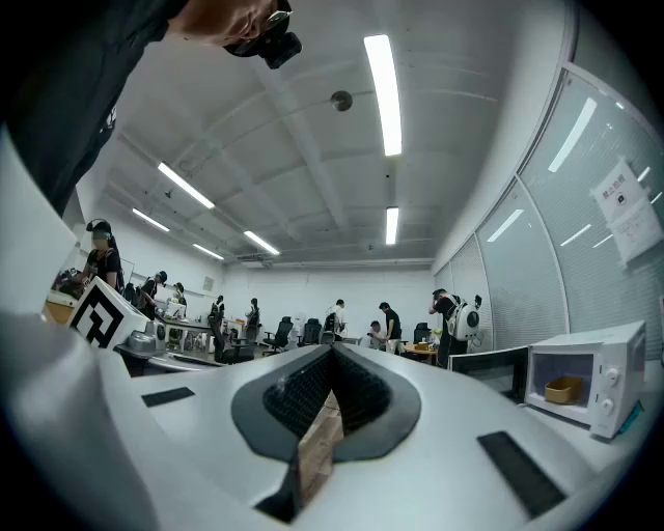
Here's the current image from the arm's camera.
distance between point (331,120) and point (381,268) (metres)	3.46
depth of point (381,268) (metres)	4.16
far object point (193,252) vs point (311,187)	point (193,252)
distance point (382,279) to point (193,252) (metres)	6.35
